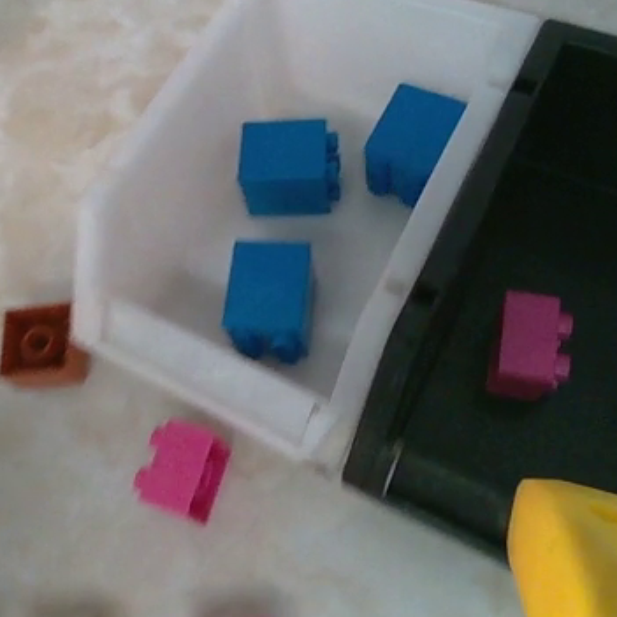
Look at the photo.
- Measuring in pixels up from the bottom edge of the photo, is the blue brick near (408, 141) at a greater height than the magenta brick near (181, 480)? Return JSON.
- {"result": "yes"}
- If this photo is mirrored horizontally, which side of the blue brick near (408, 141) will the pink brick near (529, 366) be on, left or right? Return JSON.
- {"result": "left"}
- Drag the blue brick near (408, 141) horizontally toward the nearest side edge of the frame. Which of its sides is at the back, right or left? Return JSON.
- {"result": "left"}
- With scissors working down from the picture's top, which of the magenta brick near (181, 480) or the blue brick near (408, 141) do they reach first? Return JSON.
- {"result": "the blue brick"}
- Should a rope on the magenta brick near (181, 480) be pulled leftwards to centre it in the frame? Return JSON.
- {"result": "no"}
- Sharing only one half of the picture, right or left, which half would mostly show the pink brick near (529, 366)? Return JSON.
- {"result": "right"}
